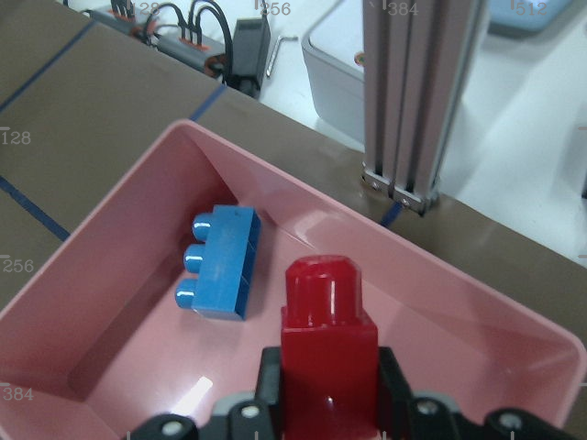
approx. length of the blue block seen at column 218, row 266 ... 99 mm
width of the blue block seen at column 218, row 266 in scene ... 61 mm
